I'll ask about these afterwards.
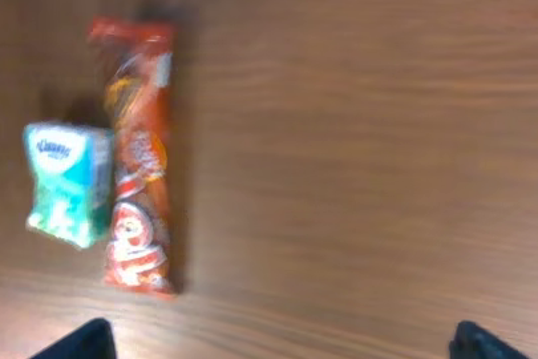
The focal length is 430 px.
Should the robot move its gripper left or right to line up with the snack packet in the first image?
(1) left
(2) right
(1) left

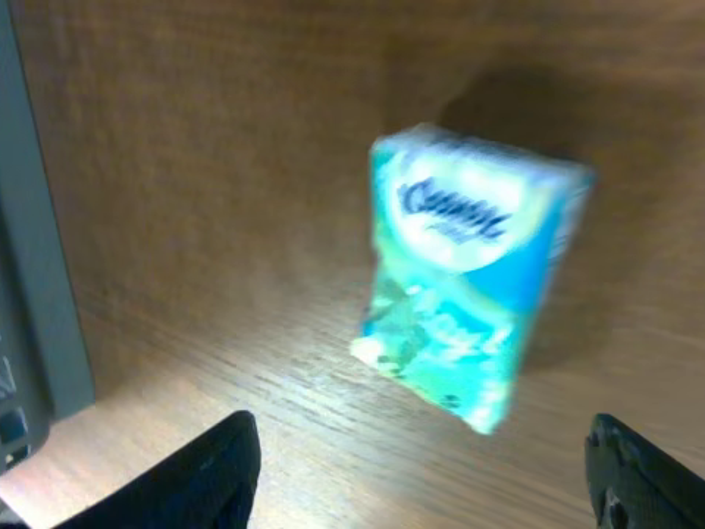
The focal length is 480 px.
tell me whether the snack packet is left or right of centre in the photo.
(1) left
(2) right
(2) right

